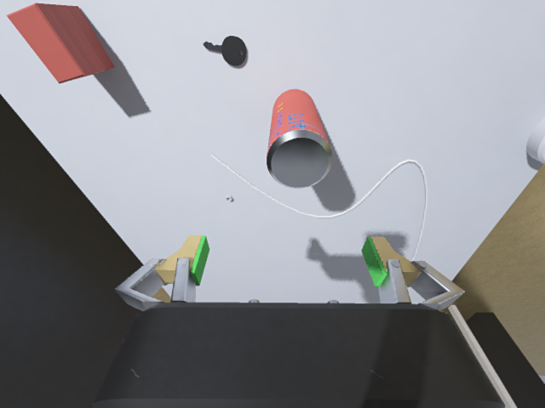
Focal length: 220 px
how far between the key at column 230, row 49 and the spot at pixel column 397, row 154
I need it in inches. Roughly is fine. about 10 in
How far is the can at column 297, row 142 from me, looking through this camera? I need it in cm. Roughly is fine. about 16 cm
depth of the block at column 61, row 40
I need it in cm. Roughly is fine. about 20 cm
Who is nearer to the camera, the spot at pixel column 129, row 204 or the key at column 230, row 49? the key at column 230, row 49
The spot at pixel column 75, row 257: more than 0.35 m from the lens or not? yes
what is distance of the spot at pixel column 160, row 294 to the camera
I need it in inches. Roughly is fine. about 84 in
